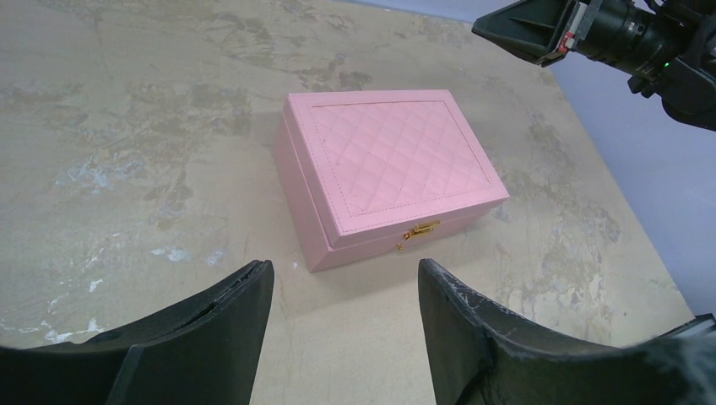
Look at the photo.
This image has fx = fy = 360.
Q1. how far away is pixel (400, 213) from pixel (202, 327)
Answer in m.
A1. ~0.297 meters

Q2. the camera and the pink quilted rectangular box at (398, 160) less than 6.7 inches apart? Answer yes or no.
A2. no

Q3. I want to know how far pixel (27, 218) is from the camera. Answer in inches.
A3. ~13.4 inches

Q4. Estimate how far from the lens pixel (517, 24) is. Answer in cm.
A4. ~37.4 centimeters

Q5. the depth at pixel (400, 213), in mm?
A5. ~369 millimeters

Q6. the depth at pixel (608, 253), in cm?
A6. ~63.6 centimeters

